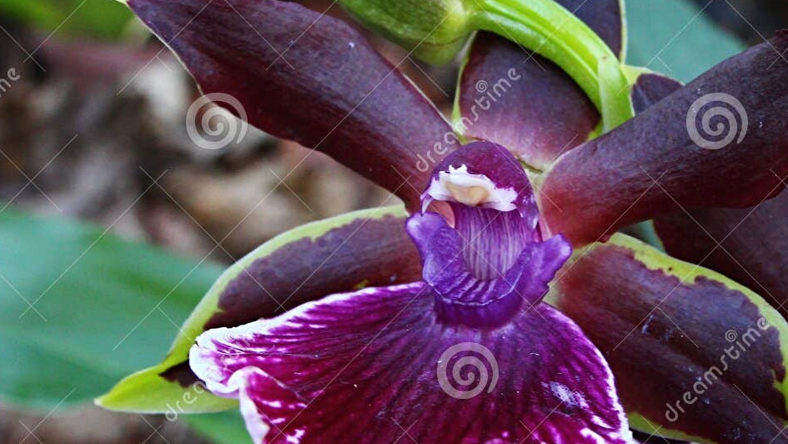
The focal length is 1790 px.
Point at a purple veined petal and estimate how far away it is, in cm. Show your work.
Location: (403, 419)
Endpoints: (254, 435), (614, 395)
Size in the image = √((614 − 254)² + (435 − 395)²) = 362 px
Physical size ≈ 3.1 cm
Depth = focal length × physical size ÷ size in the image = 1790 × 3.1 ÷ 362 = 15.3 cm
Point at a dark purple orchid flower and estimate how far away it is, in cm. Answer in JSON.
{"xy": [461, 268], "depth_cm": 16.4}
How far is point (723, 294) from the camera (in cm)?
16.1
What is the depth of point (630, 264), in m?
0.165
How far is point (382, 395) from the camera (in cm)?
15.5
